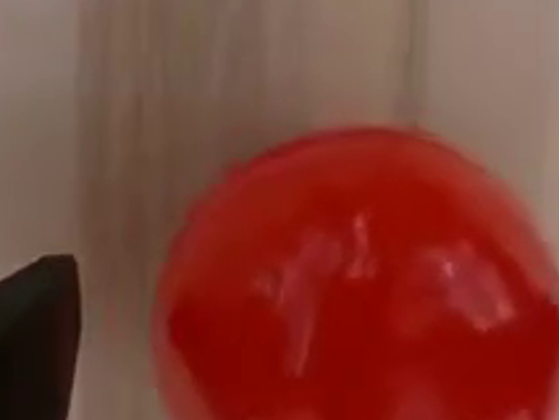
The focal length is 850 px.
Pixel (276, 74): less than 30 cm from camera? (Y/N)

Y

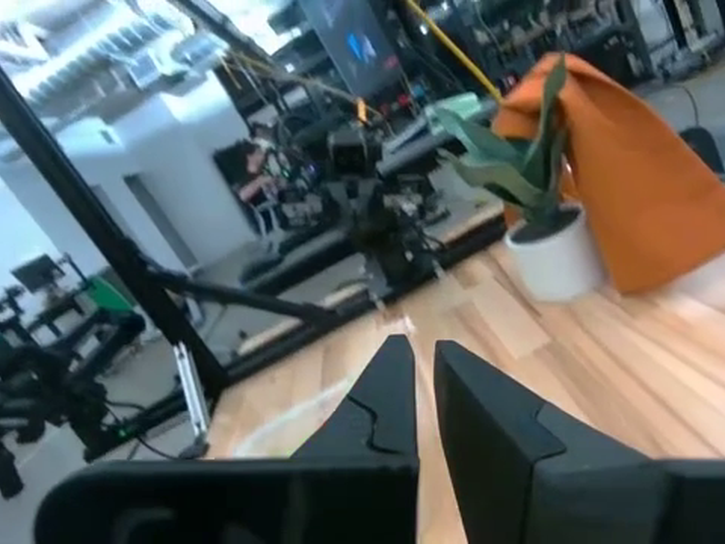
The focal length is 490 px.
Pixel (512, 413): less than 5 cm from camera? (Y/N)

N

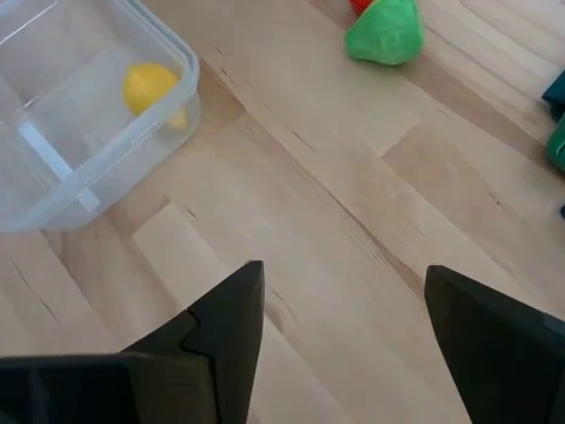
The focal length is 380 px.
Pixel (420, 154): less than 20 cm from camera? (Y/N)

N

